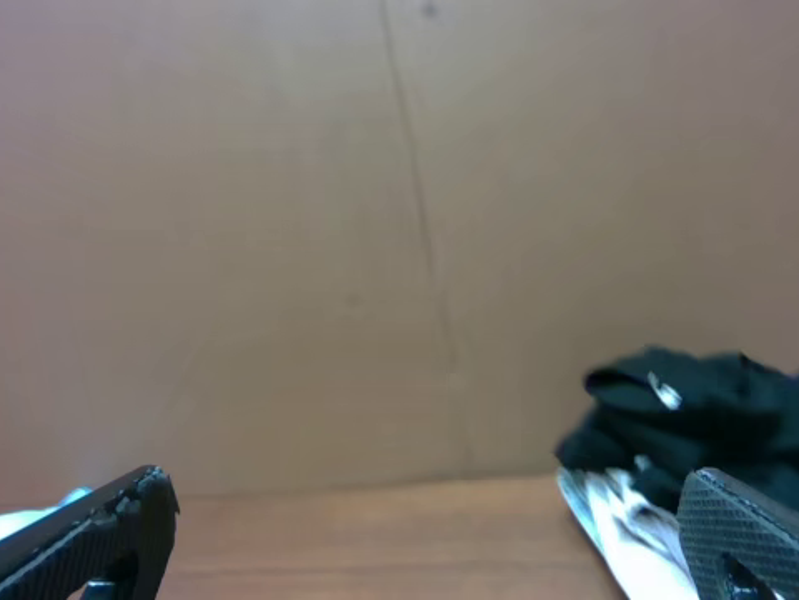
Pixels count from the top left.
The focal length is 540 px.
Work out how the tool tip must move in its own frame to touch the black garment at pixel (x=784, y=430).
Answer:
26.1 centimetres right, 18.0 centimetres down, 24.6 centimetres forward.
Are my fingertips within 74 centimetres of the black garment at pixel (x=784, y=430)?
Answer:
Yes.
